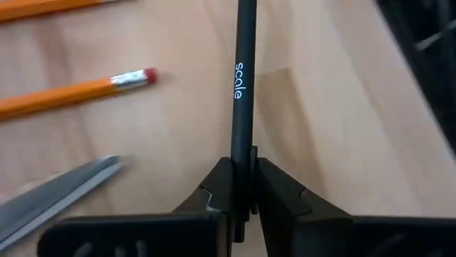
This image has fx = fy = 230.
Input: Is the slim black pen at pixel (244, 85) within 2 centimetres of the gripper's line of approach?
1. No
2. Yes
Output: 1
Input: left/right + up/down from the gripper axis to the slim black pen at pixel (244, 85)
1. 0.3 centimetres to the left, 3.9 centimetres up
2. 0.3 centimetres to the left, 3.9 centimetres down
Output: 1
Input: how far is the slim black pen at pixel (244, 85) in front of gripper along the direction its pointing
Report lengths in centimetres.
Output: 0.7 centimetres
